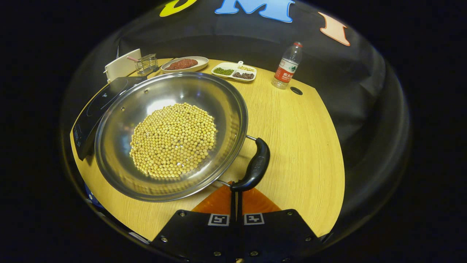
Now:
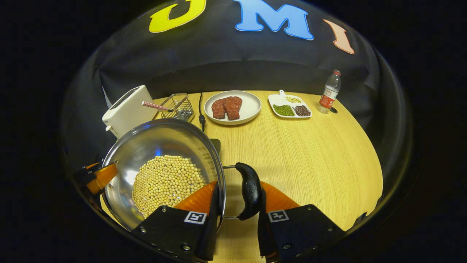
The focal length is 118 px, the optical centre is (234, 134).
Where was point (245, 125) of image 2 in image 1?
hidden
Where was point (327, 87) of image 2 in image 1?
[283, 58]
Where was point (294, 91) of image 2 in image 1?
[257, 66]
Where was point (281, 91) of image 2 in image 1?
[240, 62]
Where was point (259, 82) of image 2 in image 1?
[224, 53]
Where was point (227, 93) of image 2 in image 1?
[190, 57]
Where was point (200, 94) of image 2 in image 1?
[176, 59]
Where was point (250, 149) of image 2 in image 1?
hidden
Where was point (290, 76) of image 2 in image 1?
[255, 51]
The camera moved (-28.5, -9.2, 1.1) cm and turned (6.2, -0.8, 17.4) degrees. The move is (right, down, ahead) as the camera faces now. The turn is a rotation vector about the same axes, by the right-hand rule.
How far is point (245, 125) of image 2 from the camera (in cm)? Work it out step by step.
Same point in image 1: hidden, so can't triangulate
Depth by eye: about 37.3 cm
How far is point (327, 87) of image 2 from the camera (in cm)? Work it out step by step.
Same point in image 1: (283, 58)
Lens distortion: too large to triangulate
Depth by eye: about 32.0 cm
